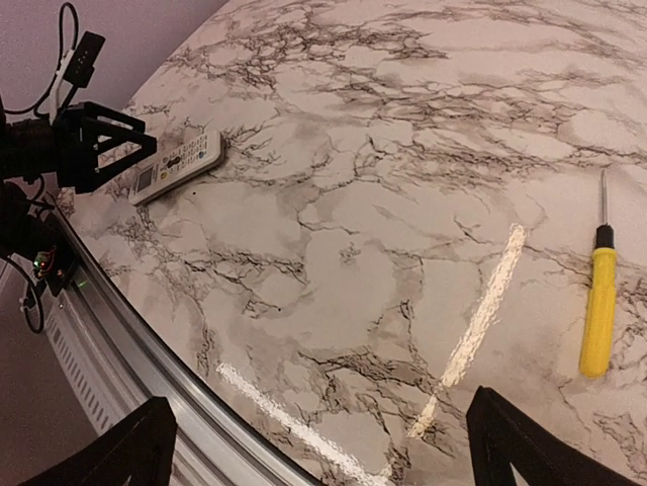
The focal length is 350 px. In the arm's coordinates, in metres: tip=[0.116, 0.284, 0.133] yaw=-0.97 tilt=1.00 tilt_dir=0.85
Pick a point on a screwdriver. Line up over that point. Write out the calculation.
Screwdriver: pixel (598, 331)
Where the gripper would land: (392, 411)
Error right in the image ~ 0.135 m
Error up in the image ~ 0.027 m
Image right, in the arm's axes = (cos(yaw), sin(yaw)) = (cos(-0.97), sin(-0.97)) = (0.565, -0.825)
Image up, in the arm's axes = (-sin(yaw), cos(yaw)) = (0.825, 0.565)
Move = error right * image right + error up * image up = 0.135 * (0.565, -0.825) + 0.027 * (0.825, 0.565) = (0.099, -0.096) m
New position = tip + move = (0.116, 0.284) + (0.099, -0.096) = (0.215, 0.188) m
Distance to move = sqrt(0.099**2 + (-0.096)**2) = 0.138 m
Lined up before moving (within 0.02 m)? 0.138 >= 0.02, so no
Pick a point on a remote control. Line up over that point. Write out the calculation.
Remote control: pixel (176, 166)
Where the gripper would land: (392, 411)
Error right in the image ~ -0.205 m
Error up in the image ~ 0.240 m
Image right, in the arm's axes = (cos(yaw), sin(yaw)) = (cos(-0.97), sin(-0.97)) = (0.565, -0.825)
Image up, in the arm's axes = (-sin(yaw), cos(yaw)) = (0.825, 0.565)
Move = error right * image right + error up * image up = -0.205 * (0.565, -0.825) + 0.240 * (0.825, 0.565) = (0.082, 0.305) m
New position = tip + move = (0.116, 0.284) + (0.082, 0.305) = (0.198, 0.589) m
Distance to move = sqrt(0.082**2 + 0.305**2) = 0.316 m
Lined up before moving (within 0.02 m)? 0.316 >= 0.02, so no
